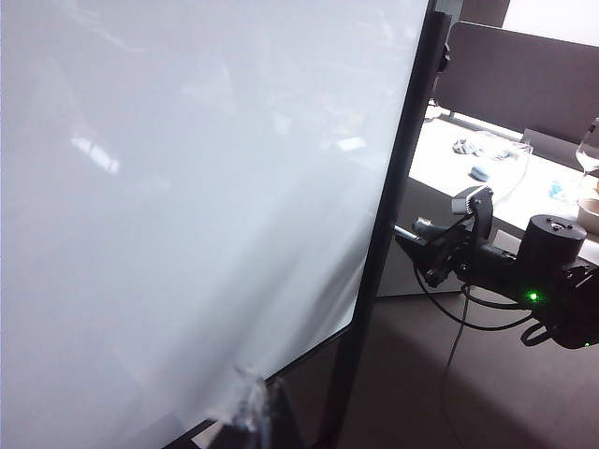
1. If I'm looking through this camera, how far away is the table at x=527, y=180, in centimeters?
Looks like 121 centimeters.
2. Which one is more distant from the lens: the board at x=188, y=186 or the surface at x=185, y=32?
The board at x=188, y=186, I'd say.
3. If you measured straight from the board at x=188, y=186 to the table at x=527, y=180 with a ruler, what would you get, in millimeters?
Just about 1123 millimeters.
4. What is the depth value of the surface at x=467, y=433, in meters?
It's roughly 1.36 meters from the lens.
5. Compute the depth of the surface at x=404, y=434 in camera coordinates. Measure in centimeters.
It's 133 centimeters away.
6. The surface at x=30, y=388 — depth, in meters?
0.33 meters.
